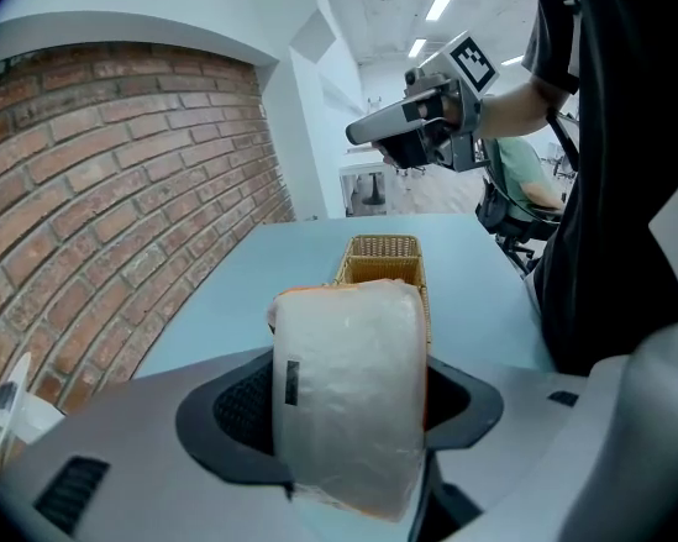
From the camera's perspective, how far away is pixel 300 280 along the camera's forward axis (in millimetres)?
419

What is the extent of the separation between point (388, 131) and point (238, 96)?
0.78 m

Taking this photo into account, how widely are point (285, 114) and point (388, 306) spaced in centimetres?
98.1

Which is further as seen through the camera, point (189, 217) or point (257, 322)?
point (189, 217)

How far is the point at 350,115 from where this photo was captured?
266.6 cm

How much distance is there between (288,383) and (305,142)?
0.96 metres

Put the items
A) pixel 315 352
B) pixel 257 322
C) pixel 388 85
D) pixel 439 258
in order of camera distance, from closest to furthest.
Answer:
1. pixel 315 352
2. pixel 257 322
3. pixel 439 258
4. pixel 388 85

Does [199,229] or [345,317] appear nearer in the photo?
[345,317]

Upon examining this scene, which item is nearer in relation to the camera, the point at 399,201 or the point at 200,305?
the point at 200,305

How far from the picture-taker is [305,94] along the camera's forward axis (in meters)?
0.66

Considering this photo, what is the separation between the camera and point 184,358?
303mm

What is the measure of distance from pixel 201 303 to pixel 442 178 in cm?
369.0

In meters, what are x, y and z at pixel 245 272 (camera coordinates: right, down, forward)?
(-0.258, 0.006, 0.484)

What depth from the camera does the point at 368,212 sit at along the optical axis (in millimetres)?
2294

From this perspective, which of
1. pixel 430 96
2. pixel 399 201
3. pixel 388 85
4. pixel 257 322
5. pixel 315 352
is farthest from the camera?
pixel 388 85

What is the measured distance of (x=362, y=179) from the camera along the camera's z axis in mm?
2974

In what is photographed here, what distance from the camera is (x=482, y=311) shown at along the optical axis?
27.3 cm

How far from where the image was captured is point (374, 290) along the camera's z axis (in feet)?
0.30

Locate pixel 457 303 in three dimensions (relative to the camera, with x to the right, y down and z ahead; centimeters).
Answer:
(21.0, 6.0, 29.9)

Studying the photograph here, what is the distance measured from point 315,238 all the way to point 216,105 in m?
0.59

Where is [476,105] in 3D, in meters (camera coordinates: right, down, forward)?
(0.143, -0.168, 0.123)

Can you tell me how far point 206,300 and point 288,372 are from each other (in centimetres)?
46.6

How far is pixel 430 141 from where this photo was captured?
0.642ft
